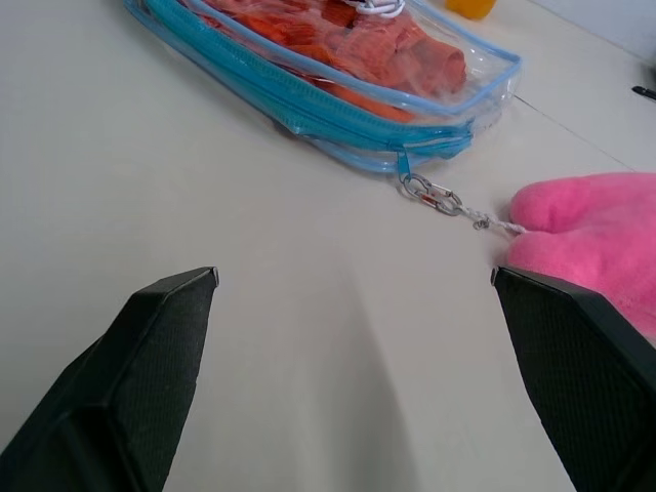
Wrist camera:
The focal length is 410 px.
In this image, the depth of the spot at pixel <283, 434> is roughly 117 mm.
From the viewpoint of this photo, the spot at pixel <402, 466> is 120 mm away.
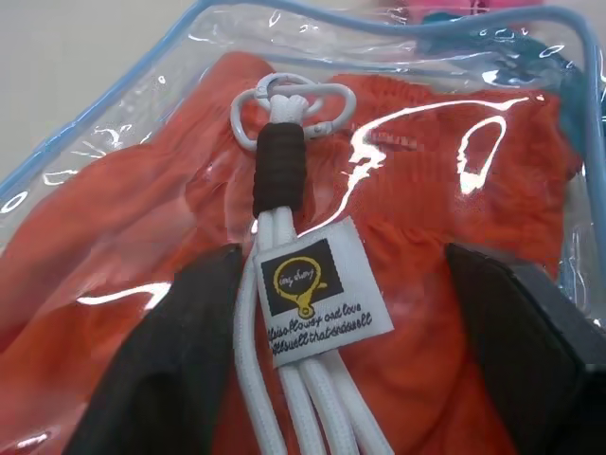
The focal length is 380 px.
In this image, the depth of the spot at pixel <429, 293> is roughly 95 mm.
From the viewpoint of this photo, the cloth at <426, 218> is 108 mm away.
